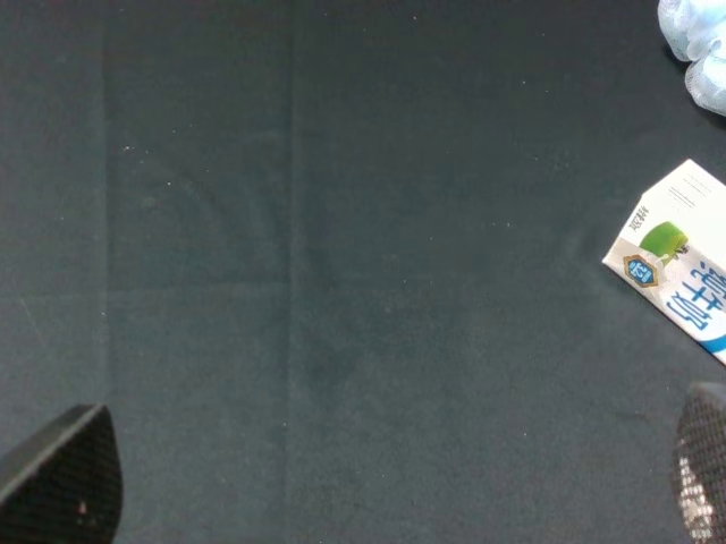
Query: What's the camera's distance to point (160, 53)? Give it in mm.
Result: 485
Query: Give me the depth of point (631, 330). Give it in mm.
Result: 379
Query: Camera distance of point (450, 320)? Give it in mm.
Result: 380
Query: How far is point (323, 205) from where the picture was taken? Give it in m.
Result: 0.419
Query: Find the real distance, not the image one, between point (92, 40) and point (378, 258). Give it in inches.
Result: 10.6
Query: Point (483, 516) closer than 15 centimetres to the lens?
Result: Nope.
